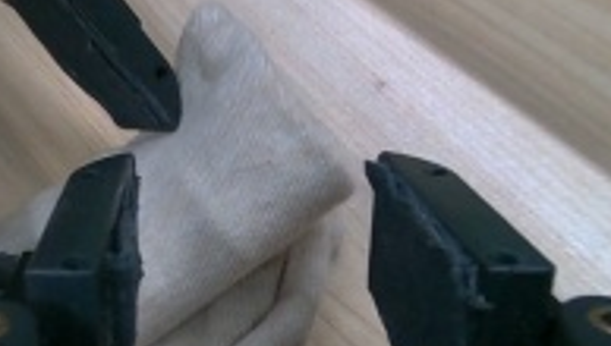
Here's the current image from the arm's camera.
how far between the spot at pixel 587,171 and the spot at pixel 518,48
Give it in cm.
Best guess: 3.3 centimetres.

Need depth of the spot at pixel 316,344 from the camera. Give it in cm.
The spot at pixel 316,344 sits about 14.7 centimetres away.

What distance separates the spot at pixel 587,171 from the camera in cm?
Depth: 16.0 centimetres.

